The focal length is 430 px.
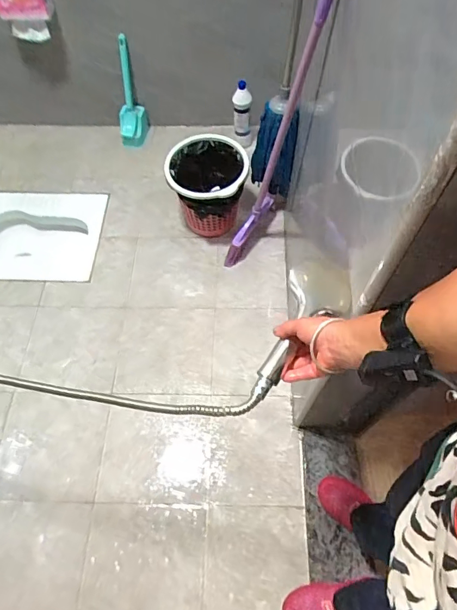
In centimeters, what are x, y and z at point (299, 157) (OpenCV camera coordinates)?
(23.6, -49.1, 143.1)

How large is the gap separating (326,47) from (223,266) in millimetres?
733

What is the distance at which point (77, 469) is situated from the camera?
4.035 ft

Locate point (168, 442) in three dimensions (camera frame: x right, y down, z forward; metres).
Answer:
(-0.177, 0.404, 1.267)

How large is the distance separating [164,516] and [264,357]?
530mm

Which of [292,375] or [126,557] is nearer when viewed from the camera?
[292,375]

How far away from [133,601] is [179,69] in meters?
1.65

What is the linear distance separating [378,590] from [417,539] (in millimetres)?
709

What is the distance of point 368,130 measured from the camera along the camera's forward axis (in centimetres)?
143.1

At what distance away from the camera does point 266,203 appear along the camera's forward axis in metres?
1.54

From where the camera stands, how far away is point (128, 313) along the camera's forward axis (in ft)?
4.65

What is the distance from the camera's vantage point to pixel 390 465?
1203mm

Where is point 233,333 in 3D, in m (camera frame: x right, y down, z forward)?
(0.015, 0.091, 1.400)

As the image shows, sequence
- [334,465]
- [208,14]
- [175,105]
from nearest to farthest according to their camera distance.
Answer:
[334,465], [208,14], [175,105]

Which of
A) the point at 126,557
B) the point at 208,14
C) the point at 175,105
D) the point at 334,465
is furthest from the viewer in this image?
the point at 175,105

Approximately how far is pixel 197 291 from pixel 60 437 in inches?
24.29

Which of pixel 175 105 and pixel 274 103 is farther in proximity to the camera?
pixel 175 105

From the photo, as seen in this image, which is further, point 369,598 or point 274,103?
point 274,103

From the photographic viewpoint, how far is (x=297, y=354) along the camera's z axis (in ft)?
1.99

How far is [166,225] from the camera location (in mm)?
1616

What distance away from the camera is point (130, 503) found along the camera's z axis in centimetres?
117.2

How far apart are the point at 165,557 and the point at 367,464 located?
59.4 cm

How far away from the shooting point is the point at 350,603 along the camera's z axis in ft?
3.20
